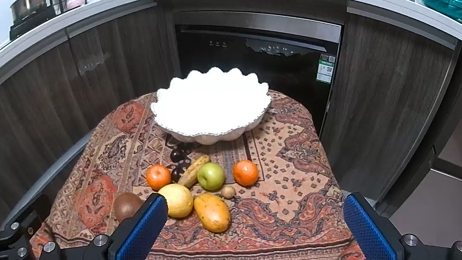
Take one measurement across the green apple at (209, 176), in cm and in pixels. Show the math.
Actual size ≈ 4.8 cm
Edges: (197, 176), (225, 176)
Size in the image = 225 - 197 = 28 px
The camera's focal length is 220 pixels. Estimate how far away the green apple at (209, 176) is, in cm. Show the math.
Depth = focal length · actual size / size in the image = 220 · 4.8 / 28 = 37.7 cm
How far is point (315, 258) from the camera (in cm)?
27.2
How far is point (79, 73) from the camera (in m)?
0.463
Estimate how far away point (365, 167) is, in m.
0.706
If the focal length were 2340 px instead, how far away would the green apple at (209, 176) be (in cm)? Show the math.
Depth = focal length · actual size / size in the image = 2340 · 4.8 / 28 = 401.1 cm
